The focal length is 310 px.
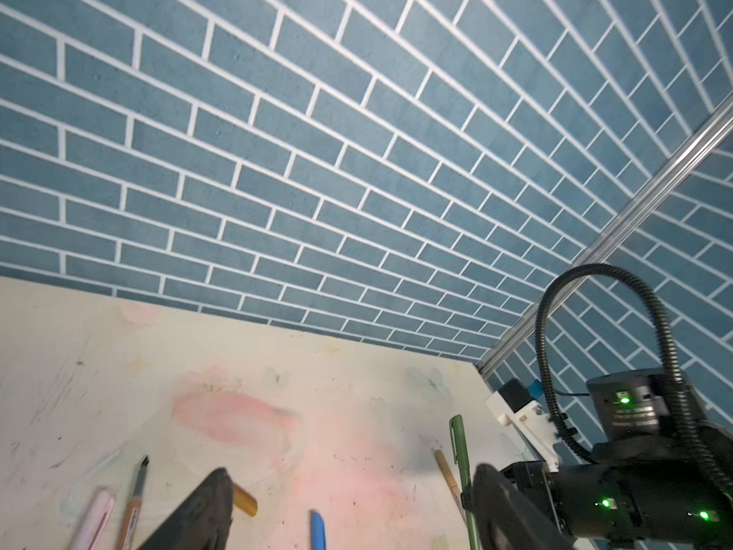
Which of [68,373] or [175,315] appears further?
[175,315]

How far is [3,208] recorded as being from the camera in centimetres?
36.2

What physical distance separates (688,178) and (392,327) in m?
0.647

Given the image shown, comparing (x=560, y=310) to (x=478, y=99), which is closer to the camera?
(x=478, y=99)

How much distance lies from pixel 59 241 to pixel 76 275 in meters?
0.053

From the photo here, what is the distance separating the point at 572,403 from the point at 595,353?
4.68 inches

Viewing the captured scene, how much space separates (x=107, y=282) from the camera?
449mm

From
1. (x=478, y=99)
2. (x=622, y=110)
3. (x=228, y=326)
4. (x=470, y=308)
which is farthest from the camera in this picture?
(x=470, y=308)

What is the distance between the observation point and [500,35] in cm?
43.8

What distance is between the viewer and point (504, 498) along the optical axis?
2.89 inches

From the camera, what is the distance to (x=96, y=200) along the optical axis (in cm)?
39.0

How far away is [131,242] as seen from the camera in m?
0.430

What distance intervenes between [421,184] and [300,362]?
0.356 metres

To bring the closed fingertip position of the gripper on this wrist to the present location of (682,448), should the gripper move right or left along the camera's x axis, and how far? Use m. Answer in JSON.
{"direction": "right", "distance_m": 0.236}

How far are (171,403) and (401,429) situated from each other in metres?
0.372

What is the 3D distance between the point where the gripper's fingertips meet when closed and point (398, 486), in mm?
440

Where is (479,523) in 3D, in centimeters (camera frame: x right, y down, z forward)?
(3.2, 6.6, 8.4)

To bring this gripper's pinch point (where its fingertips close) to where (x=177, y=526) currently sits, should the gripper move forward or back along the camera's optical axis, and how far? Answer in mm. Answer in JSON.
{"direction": "back", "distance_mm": 25}

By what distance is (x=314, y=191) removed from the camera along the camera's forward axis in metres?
0.474

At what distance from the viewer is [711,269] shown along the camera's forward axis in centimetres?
60.0

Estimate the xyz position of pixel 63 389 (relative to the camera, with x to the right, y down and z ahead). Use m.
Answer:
(-0.349, 0.122, 0.325)

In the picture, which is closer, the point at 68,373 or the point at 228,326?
the point at 68,373

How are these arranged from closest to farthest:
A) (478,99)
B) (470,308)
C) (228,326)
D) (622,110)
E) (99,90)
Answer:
(99,90)
(478,99)
(228,326)
(622,110)
(470,308)

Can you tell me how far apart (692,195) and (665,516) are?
2.190 feet

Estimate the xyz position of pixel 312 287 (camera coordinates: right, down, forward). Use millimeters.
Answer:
(-103, 26, 573)

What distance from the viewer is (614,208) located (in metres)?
0.704

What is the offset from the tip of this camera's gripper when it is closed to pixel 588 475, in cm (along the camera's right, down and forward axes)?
(19.8, 10.4, 17.5)
